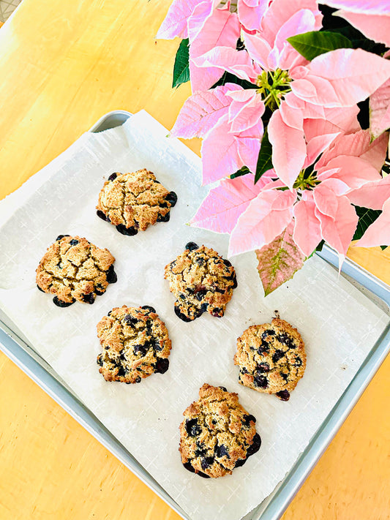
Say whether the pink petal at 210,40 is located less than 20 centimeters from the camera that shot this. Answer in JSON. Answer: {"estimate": false}
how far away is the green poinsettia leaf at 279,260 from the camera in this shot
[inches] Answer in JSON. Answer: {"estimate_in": 22.7}
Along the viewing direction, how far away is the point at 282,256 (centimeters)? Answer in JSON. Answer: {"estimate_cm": 57.6}
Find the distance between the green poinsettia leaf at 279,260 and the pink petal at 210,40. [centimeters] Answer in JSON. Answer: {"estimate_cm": 21.1}
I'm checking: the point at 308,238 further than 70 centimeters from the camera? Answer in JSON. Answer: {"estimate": false}
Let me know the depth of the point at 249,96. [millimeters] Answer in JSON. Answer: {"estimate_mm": 462}
